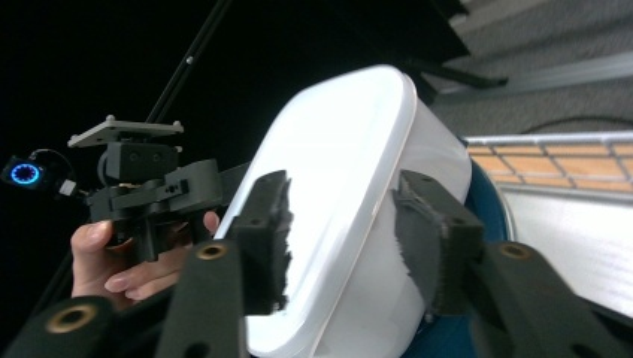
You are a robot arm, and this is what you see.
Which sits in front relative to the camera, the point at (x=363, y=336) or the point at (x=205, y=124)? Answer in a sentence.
Comparing the point at (x=363, y=336) with the point at (x=205, y=124), the nearer to the camera is the point at (x=363, y=336).
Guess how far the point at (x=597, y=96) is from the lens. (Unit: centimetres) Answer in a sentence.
The point at (x=597, y=96) has a depth from the camera of 101.6 cm.
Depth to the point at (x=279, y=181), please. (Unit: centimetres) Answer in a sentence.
The distance between the lens and the point at (x=279, y=181) is 9.7 cm.
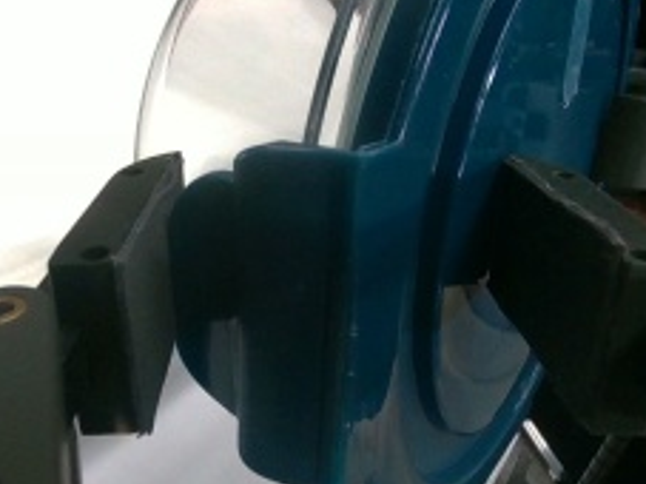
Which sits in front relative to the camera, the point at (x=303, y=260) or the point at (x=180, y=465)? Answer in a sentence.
Comparing the point at (x=303, y=260) with the point at (x=180, y=465), the nearer to the camera is the point at (x=303, y=260).
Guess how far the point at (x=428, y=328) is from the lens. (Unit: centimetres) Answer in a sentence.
The point at (x=428, y=328) has a depth from the camera of 10.4 cm.
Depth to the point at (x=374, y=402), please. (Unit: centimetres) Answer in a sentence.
The distance between the lens and the point at (x=374, y=402) is 9.9 cm.
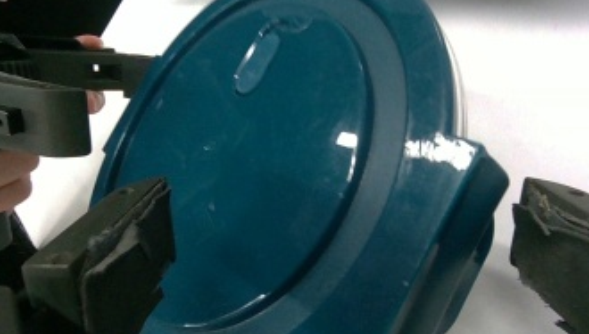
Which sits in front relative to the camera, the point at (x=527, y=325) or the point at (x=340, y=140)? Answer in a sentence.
Comparing the point at (x=527, y=325) with the point at (x=340, y=140), the nearer to the camera is the point at (x=340, y=140).
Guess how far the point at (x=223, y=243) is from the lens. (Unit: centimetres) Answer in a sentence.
The point at (x=223, y=243) has a depth from the camera of 10.7 cm.
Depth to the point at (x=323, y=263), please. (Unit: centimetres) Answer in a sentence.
The distance between the lens and the point at (x=323, y=263) is 8.6 cm.
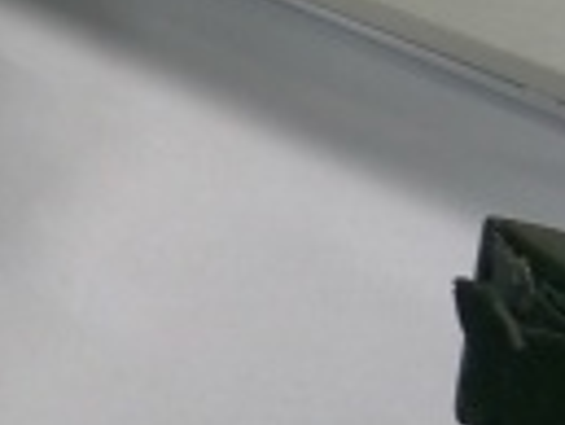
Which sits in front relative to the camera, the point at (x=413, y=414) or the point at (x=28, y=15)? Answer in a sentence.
Comparing the point at (x=413, y=414) with the point at (x=28, y=15), the nearer to the camera is the point at (x=413, y=414).
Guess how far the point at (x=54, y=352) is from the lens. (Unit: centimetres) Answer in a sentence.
The point at (x=54, y=352) has a depth from the camera of 23.2 cm.
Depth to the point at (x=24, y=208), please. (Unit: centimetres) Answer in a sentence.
The distance between the lens and the point at (x=24, y=208) is 25.8 cm.
